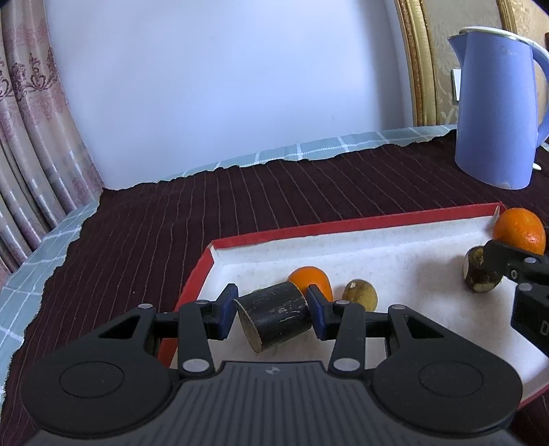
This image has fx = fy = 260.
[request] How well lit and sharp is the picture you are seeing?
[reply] Well lit and mostly sharp
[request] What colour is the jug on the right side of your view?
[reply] The jug is blue.
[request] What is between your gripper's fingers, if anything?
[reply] An orange, rounded object with a dark front
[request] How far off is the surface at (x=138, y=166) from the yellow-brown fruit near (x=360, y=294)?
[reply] 98.5 cm
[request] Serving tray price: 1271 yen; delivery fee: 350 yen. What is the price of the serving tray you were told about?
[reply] 1271 yen
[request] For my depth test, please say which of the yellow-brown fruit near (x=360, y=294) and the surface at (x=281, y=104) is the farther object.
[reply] The surface at (x=281, y=104)
